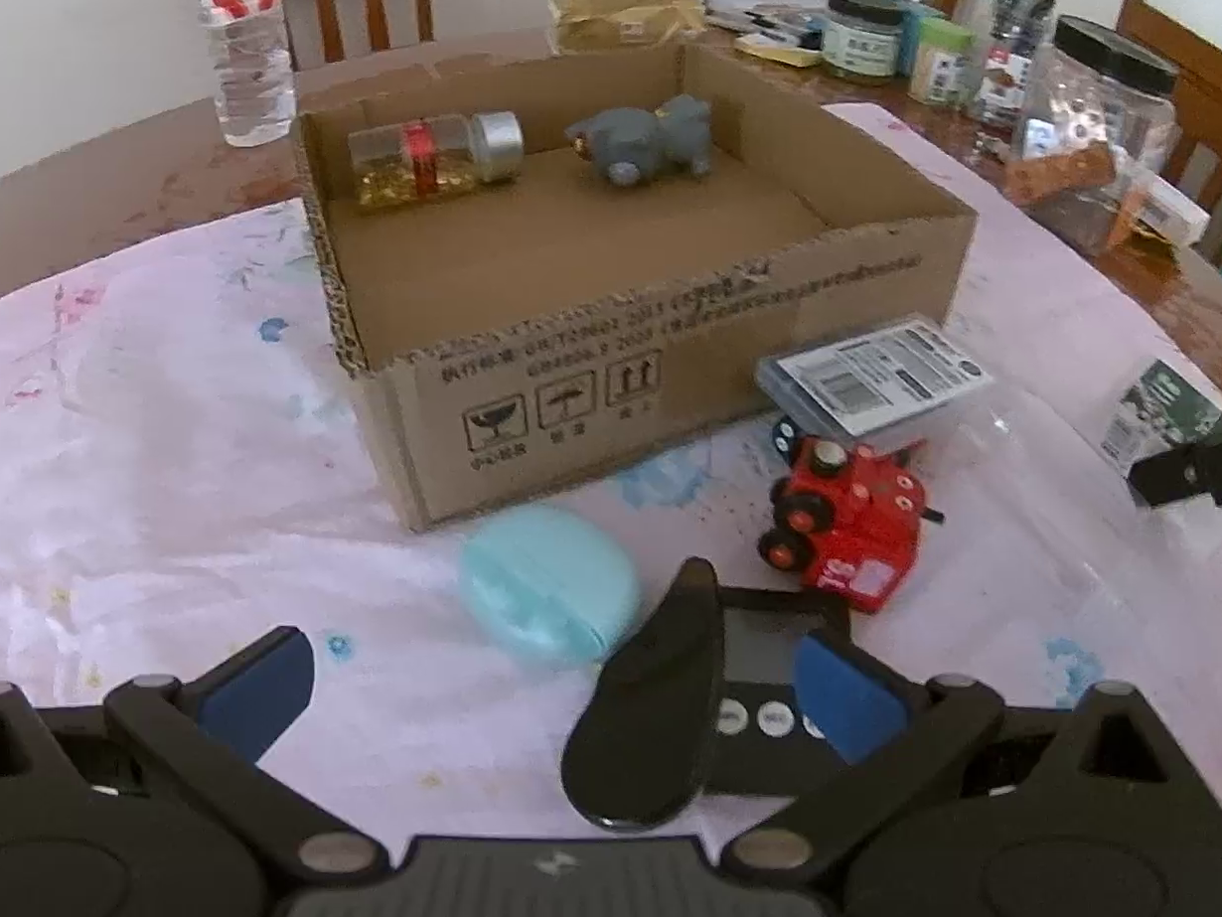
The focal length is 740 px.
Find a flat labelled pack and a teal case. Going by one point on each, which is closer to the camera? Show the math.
Flat labelled pack: pixel (872, 379), depth ≈ 24.6 cm
Teal case: pixel (549, 586), depth ≈ 21.7 cm
Depths: 21.7 < 24.6
Answer: teal case
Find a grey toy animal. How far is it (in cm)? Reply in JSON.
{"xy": [644, 139], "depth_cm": 35.5}
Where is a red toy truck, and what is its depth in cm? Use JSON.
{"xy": [845, 516], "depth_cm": 20.4}
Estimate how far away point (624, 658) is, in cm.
20.7
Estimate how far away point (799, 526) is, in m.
0.21
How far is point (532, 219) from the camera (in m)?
0.37
